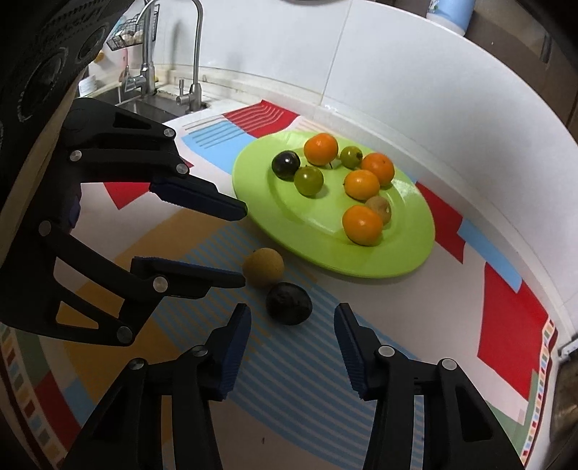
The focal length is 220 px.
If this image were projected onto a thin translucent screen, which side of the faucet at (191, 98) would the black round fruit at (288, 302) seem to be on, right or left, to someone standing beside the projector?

right

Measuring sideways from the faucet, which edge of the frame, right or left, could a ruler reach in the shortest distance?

left

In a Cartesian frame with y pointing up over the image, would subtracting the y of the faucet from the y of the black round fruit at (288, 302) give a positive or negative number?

negative

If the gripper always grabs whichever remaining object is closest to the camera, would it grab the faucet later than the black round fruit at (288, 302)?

yes

